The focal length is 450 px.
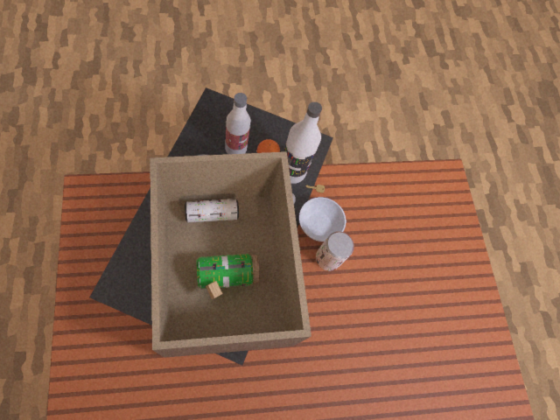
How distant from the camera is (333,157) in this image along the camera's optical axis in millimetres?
1988

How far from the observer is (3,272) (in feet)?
5.325

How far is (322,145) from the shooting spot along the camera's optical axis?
1.291m

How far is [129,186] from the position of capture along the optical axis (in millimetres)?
1169

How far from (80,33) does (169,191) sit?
138.7 cm

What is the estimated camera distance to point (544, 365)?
5.835 ft

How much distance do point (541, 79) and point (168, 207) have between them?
79.85 inches

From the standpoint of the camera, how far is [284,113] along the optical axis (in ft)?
6.691

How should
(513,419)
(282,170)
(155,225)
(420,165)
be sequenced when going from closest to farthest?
(155,225)
(282,170)
(513,419)
(420,165)

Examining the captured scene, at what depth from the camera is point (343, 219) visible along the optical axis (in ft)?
3.862

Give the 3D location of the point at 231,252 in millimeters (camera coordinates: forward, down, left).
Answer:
(1138, 107, 122)

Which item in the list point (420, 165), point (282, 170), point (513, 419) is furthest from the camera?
point (420, 165)

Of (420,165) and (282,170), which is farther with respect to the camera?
(420,165)

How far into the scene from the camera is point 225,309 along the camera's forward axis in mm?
1085

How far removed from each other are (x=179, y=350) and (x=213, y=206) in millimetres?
372

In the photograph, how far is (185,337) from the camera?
1049mm

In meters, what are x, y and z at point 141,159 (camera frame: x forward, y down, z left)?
(1.864, -0.210, 0.579)

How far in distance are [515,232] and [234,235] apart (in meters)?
1.369

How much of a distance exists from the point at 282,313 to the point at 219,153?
0.461 m

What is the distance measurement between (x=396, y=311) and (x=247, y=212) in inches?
17.66

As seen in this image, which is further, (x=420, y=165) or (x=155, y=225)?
(x=420, y=165)

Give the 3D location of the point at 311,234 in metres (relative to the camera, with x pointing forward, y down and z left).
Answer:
(1.181, 0.062, -0.082)
